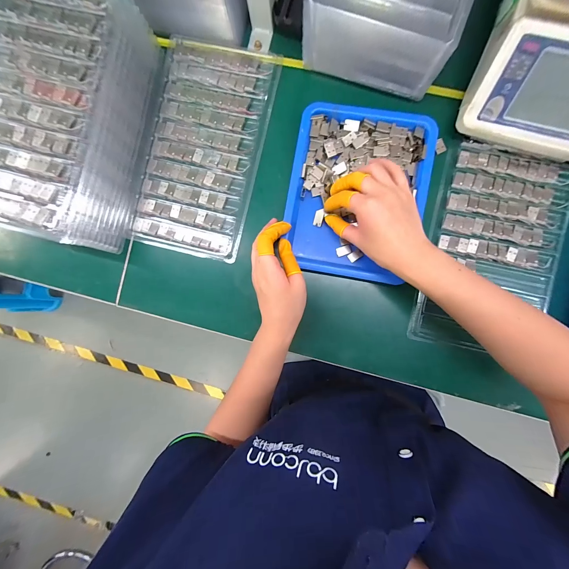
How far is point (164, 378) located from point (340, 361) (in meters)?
1.092

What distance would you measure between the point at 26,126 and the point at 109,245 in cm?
15.2

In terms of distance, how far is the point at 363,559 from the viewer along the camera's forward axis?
0.120 meters

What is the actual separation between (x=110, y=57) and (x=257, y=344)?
0.382m

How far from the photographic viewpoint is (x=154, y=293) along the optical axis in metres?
0.382

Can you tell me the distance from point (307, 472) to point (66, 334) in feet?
4.758

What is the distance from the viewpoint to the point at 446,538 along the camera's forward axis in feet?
0.489

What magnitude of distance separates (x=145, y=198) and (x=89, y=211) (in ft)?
0.234

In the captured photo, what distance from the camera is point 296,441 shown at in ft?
0.728

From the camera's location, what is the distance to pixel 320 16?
11.33 inches

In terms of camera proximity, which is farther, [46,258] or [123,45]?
[46,258]

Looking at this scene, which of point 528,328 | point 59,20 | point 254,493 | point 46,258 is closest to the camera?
point 254,493

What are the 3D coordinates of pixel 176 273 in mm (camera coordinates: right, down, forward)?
(-163, -17, 379)

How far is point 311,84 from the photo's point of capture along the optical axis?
1.186ft

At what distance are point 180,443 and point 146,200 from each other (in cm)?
32.3

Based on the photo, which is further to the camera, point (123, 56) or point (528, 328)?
point (123, 56)

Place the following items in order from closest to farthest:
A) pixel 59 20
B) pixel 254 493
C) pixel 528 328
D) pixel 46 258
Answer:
pixel 254 493, pixel 528 328, pixel 59 20, pixel 46 258

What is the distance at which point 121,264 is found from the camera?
1.221ft

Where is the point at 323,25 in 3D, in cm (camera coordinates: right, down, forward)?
(4.6, -30.4, 29.4)

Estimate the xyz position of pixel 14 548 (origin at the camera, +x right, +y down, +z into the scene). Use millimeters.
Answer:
(-1363, 1337, 1268)

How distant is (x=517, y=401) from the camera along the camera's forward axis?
33.3 centimetres

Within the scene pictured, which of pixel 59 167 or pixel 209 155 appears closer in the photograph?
pixel 59 167

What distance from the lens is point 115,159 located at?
1.069 feet
